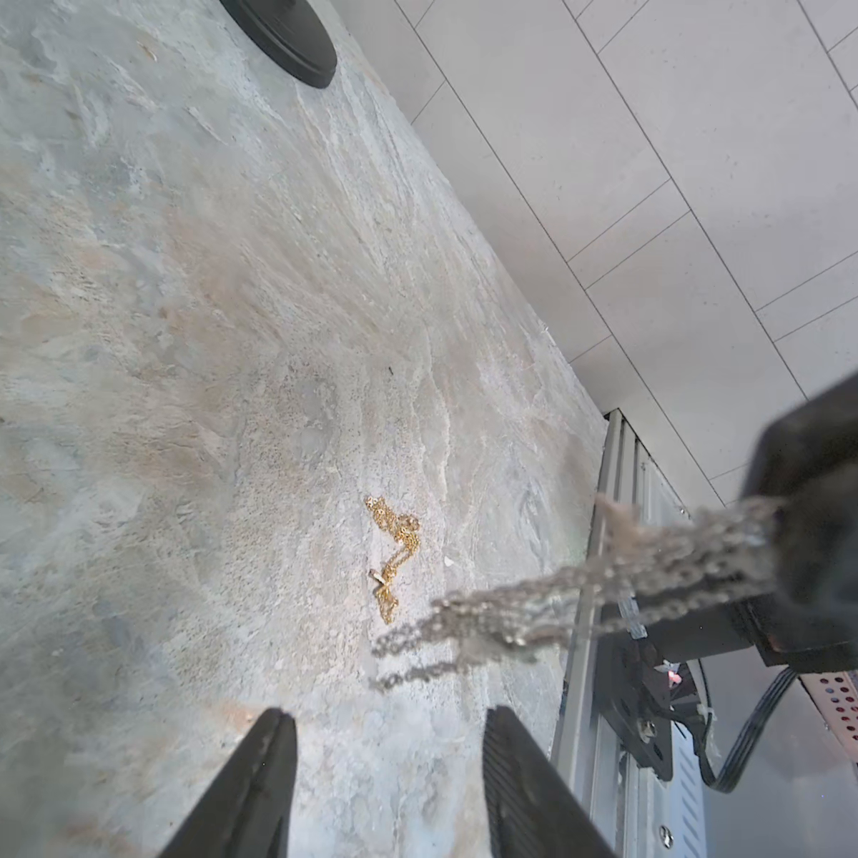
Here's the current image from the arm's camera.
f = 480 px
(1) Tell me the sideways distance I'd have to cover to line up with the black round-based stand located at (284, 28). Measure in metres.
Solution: Close to 0.078 metres left.
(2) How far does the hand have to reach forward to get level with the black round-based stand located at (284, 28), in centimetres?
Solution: 38.5 centimetres along the approach axis.
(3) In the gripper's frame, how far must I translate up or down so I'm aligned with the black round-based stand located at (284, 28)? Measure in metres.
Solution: Shift 0.188 metres up.
